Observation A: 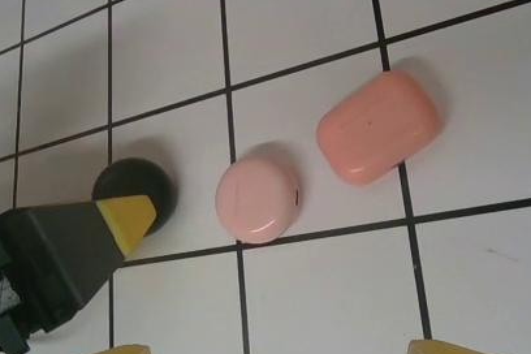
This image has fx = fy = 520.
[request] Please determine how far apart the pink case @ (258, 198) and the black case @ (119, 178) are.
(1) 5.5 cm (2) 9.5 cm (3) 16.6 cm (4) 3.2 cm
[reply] (2) 9.5 cm
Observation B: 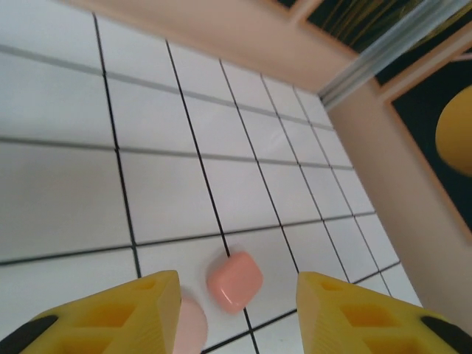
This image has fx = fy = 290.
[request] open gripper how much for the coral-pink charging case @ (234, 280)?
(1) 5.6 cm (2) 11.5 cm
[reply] (1) 5.6 cm
